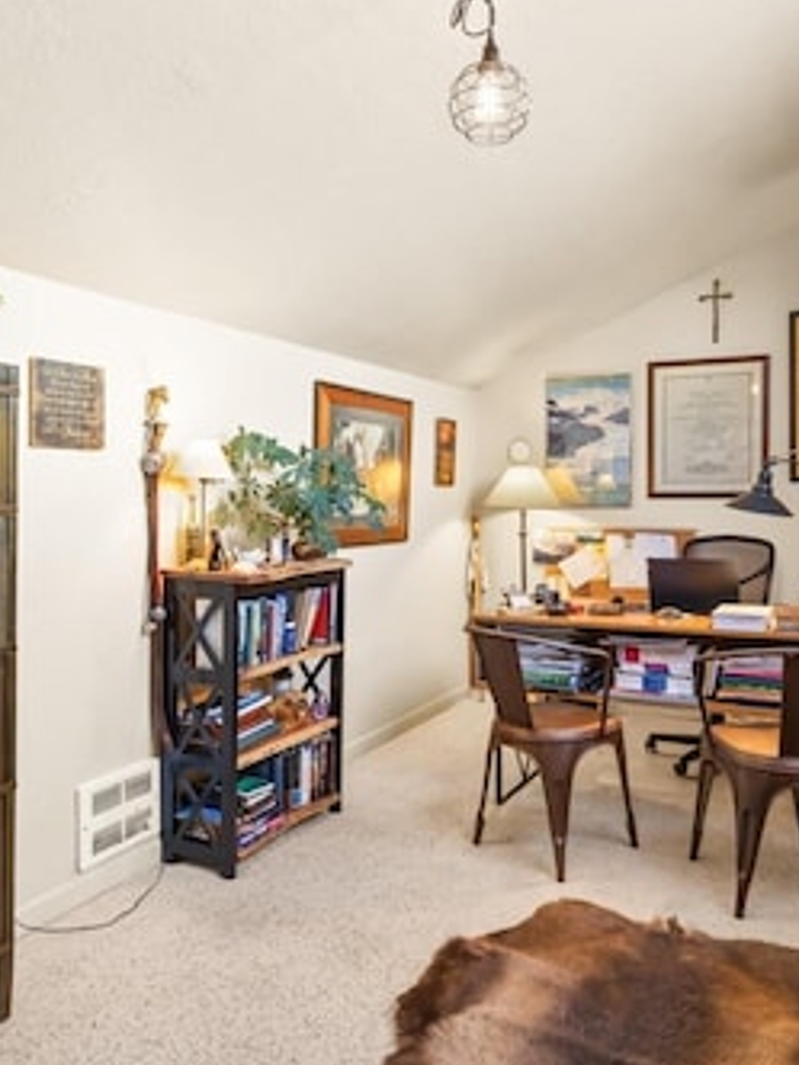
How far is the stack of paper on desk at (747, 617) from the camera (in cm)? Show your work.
Endpoints: (710, 616), (776, 618)
True size ≈ 27.8 cm
Size in pixels = √((776 - 710)² + (618 - 616)²) = 66 px
Focal length ≈ 840 px
Distance = focal length × true size / size in pixels = 840 × 27.8 / 66 = 353.8 cm
